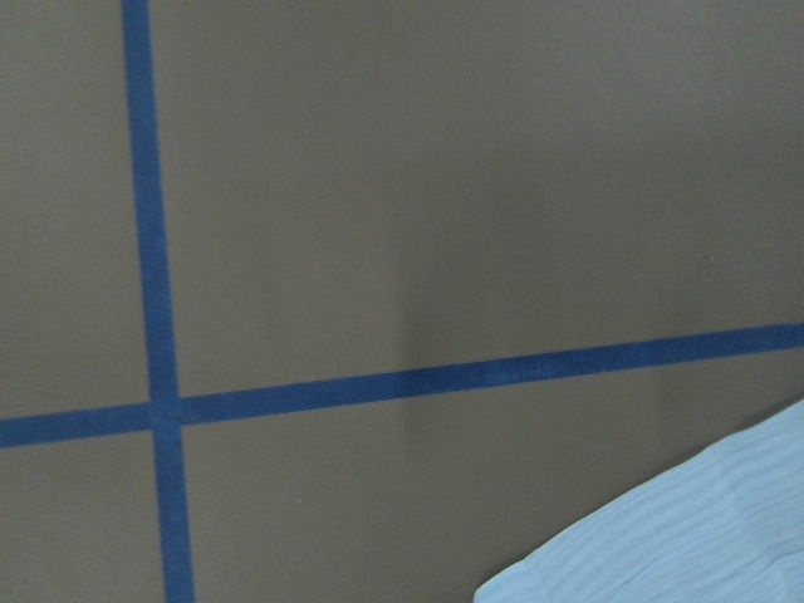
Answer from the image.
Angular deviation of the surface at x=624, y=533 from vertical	87 deg
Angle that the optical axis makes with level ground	84 deg
